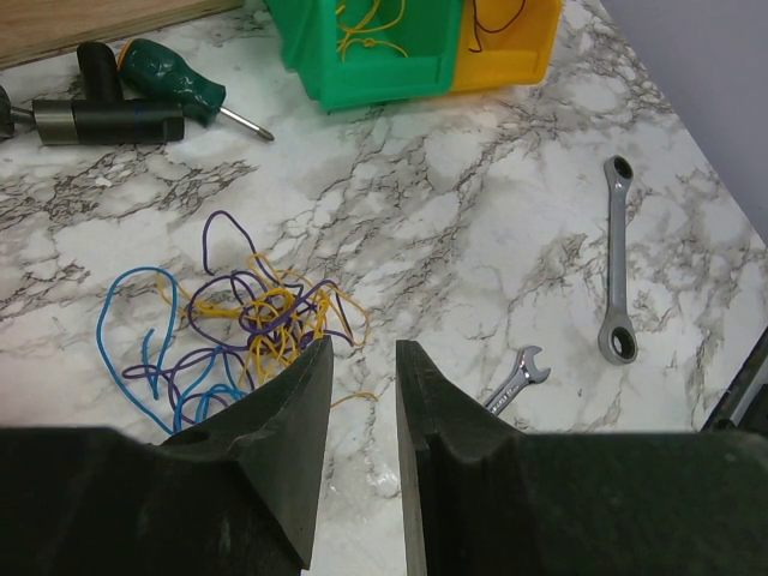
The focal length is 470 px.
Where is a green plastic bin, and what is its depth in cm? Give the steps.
Location: (375, 75)
Edges: (282, 55), (455, 55)
Apparent span = 455 − 282 = 173 px
Real span ≈ 13.1 cm
Depth = focal length × real span / apparent span = 470 × 13.1 / 173 = 35.6 cm
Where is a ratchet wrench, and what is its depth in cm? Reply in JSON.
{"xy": [617, 342], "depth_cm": 40.8}
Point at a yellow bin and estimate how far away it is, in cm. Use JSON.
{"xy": [505, 42], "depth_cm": 44.9}
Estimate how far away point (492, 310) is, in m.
0.367
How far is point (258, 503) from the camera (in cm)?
6.1
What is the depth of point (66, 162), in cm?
26.6
